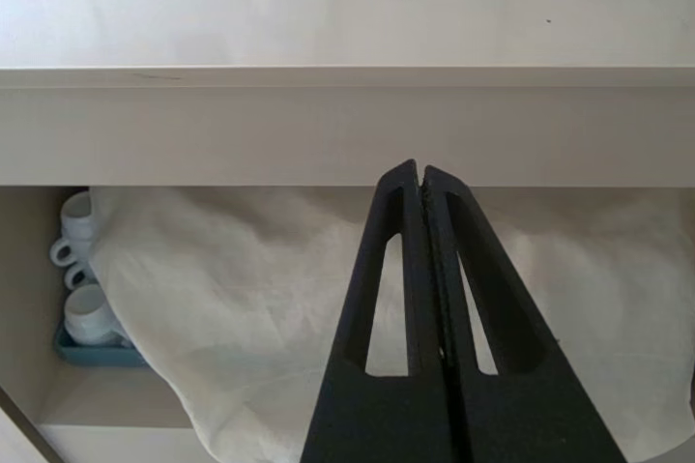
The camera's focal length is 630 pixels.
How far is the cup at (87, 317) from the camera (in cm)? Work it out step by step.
Real size ≈ 7.7 cm
Edge pixels: (73, 290), (103, 345)
Size in pixels = √((103 - 73)² + (345 - 290)²) = 63 px
Depth = focal length × real size / size in pixels = 630 × 7.7 / 63 = 77.0 cm
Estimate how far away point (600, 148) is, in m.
0.423
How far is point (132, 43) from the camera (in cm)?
41.7
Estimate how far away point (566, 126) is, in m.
0.411
